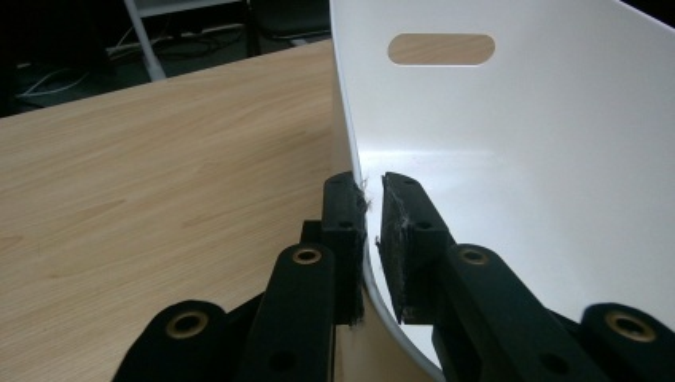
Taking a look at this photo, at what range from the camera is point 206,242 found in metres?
0.261

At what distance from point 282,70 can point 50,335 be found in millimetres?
366

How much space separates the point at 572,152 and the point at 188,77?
1.411 ft

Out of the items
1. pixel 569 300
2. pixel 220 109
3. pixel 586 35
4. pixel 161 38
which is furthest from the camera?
pixel 161 38

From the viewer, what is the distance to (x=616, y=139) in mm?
237

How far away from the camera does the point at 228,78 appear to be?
0.440 m

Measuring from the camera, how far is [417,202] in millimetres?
89

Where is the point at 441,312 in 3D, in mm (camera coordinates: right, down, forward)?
(23, 26, 75)

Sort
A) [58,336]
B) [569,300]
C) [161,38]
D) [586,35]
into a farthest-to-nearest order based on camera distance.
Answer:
[161,38] → [586,35] → [569,300] → [58,336]

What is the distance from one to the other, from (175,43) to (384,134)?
2043 mm

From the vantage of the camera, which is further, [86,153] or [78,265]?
[86,153]

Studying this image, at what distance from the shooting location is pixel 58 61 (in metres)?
1.549

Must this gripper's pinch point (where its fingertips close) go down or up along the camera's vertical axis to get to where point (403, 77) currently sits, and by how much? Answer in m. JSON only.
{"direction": "up", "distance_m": 0.106}

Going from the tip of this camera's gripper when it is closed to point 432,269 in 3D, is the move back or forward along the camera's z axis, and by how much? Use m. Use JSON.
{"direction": "back", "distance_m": 0.034}

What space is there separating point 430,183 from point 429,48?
0.299 meters

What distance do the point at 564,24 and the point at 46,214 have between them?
1.440 ft

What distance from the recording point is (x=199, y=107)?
39.2cm

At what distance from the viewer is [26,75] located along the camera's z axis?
1.677m

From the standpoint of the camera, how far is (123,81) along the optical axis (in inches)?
65.57

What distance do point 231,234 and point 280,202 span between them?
0.158 ft

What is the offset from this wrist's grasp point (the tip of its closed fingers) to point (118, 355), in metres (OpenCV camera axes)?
(-0.139, 0.090, 0.089)

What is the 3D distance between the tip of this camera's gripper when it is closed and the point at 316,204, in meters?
0.178

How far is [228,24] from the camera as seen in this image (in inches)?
82.88

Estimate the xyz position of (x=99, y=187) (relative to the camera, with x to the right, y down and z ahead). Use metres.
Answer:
(-0.209, -0.004, 0.301)

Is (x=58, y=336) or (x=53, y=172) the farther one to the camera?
(x=53, y=172)

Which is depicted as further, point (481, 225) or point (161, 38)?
point (161, 38)

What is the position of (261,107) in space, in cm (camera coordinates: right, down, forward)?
(-8.6, -9.6, 39.4)
